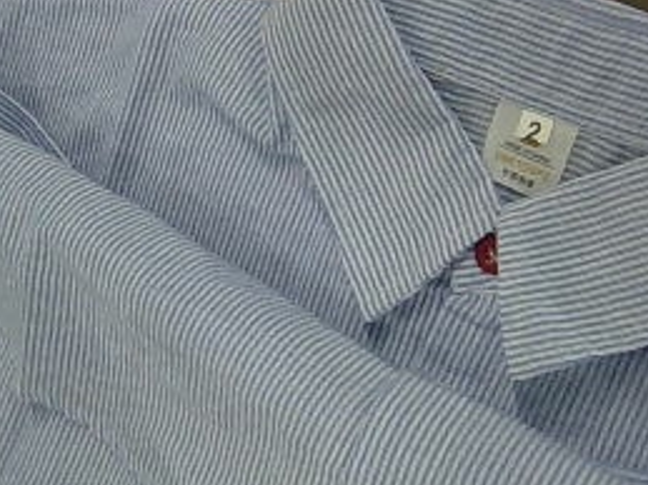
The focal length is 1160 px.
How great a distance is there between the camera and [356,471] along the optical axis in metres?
0.31

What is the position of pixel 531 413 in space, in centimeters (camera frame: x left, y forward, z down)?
(-5.7, 32.3, 4.7)

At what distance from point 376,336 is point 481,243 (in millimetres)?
43

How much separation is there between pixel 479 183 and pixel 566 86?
0.120ft

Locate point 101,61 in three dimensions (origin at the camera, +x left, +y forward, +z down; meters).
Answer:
(0.077, 0.395, -0.063)

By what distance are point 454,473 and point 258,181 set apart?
0.12 m

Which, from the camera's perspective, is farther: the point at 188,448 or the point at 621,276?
the point at 188,448

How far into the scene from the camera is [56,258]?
34.8cm

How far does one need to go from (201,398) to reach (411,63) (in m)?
0.12

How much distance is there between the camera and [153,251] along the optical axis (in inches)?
13.34

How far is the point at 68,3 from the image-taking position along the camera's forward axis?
40.0cm

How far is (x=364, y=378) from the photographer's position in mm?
313

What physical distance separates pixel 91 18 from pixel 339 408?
0.17m

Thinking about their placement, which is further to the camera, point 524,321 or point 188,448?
point 188,448

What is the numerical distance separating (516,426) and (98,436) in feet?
0.47

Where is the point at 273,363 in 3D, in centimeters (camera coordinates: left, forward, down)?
(1.4, 31.8, 3.3)

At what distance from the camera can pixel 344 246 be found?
35.2 cm

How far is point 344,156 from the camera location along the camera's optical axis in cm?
35.4

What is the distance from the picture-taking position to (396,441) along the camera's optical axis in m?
0.30

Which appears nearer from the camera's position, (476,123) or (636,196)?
(636,196)

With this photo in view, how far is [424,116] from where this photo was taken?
344 millimetres
